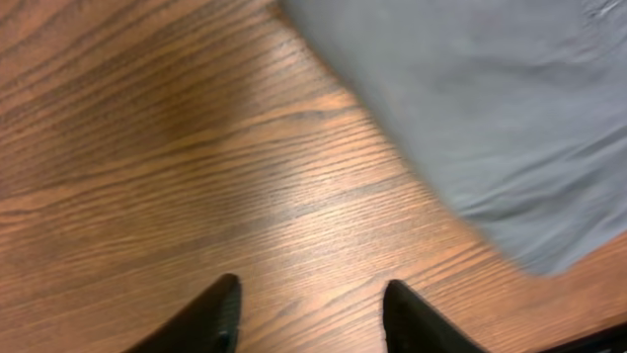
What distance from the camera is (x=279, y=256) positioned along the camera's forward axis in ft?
0.826

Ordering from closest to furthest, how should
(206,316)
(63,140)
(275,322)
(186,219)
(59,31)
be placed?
1. (206,316)
2. (59,31)
3. (63,140)
4. (186,219)
5. (275,322)

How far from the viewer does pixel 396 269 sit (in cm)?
27.8

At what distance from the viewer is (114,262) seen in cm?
23.0

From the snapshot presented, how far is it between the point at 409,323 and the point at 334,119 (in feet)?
0.511

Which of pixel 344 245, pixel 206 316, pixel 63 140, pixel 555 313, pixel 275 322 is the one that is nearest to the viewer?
pixel 206 316

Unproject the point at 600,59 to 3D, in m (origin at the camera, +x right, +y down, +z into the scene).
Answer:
(0.200, -0.081, 0.222)

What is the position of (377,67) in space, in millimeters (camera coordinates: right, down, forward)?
(40, -68, 199)

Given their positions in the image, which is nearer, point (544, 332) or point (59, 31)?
point (59, 31)

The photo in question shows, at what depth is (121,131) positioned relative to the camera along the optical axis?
0.191 m

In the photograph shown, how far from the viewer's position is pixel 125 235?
222 millimetres

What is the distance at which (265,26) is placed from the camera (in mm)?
179

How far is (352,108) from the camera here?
20.8 cm

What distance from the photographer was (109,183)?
20.4 centimetres

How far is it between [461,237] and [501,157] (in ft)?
0.247

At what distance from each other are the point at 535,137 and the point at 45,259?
0.366 m

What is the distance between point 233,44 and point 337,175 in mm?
107

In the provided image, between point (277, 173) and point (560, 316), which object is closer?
point (277, 173)

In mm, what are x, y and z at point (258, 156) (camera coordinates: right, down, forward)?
(-36, -13, 212)

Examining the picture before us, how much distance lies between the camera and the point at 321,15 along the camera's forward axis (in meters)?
0.181

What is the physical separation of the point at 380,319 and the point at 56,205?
277 millimetres

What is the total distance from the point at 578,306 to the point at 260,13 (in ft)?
1.415

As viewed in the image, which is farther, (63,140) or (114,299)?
(114,299)
